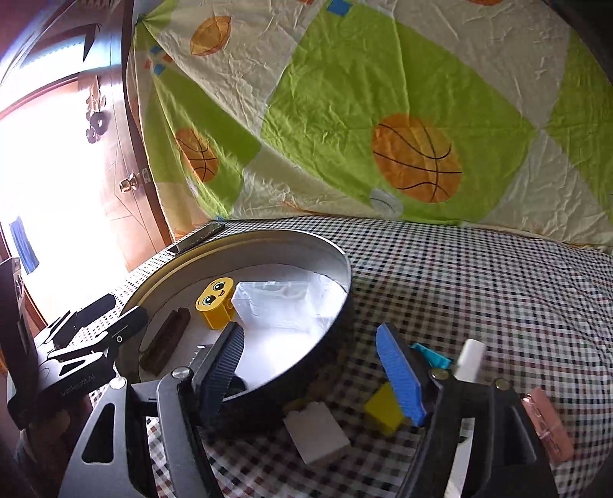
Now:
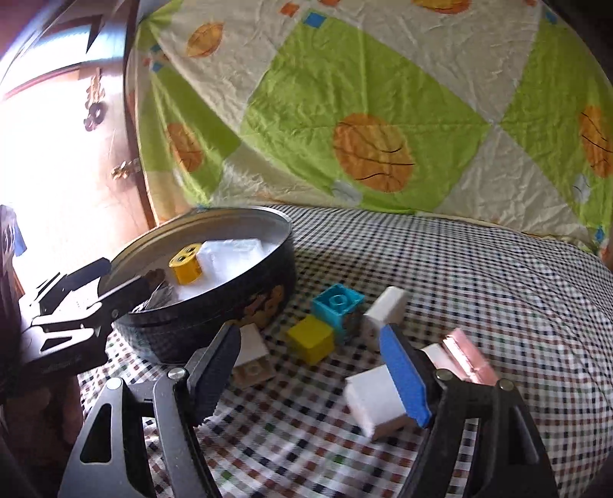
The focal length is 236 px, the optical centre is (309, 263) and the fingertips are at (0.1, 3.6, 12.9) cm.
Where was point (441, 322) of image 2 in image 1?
[511, 366]
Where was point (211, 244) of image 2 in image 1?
[248, 286]
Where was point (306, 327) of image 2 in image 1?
[383, 399]
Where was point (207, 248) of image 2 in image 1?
[243, 291]
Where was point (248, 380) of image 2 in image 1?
[320, 463]
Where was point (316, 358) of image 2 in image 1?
[393, 427]
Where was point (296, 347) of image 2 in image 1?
[374, 423]
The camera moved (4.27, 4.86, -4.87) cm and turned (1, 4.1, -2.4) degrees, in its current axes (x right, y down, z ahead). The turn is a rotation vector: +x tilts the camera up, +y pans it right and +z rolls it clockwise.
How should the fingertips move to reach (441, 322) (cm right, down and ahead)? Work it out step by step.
Same point in image 1: (511, 366)
Lens distortion: too large to triangulate
Estimated depth ≈ 20.6 cm
Right of the camera ≈ 13.4 cm
Down from the camera ≈ 5.9 cm
Offset = (right, down, depth) − fingertips = (13.4, 5.9, 20.6) − (0.1, 3.6, 12.9) = (13.3, 2.3, 7.7) cm
Would closing now pinch that exact spot? no
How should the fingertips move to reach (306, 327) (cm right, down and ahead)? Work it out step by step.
Same point in image 1: (383, 399)
Lens distortion: too large to triangulate
Estimated depth ≈ 19.2 cm
Right of the camera = (x − centre x) × depth / focal length = (306 − 309) × 19.2 / 236 = -0.2 cm
Down from the camera = (y − centre y) × depth / focal length = (327 − 263) × 19.2 / 236 = 5.2 cm
Offset = (right, down, depth) − fingertips = (-0.2, 5.2, 19.2) − (0.1, 3.6, 12.9) = (-0.3, 1.6, 6.3) cm
Would closing now pinch that exact spot? no
